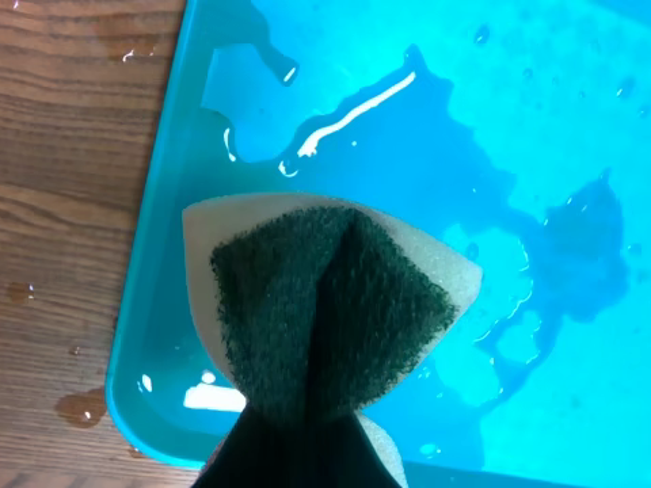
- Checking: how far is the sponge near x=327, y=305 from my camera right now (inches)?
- 2.9 inches.
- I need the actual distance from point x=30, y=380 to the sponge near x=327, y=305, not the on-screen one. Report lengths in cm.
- Roughly 22.4 centimetres in a straight line.
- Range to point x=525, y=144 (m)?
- I'd estimate 0.238 metres.
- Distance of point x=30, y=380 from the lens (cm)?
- Maybe 22.1 centimetres.
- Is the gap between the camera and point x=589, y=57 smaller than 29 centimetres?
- Yep
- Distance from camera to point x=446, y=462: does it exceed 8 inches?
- Yep
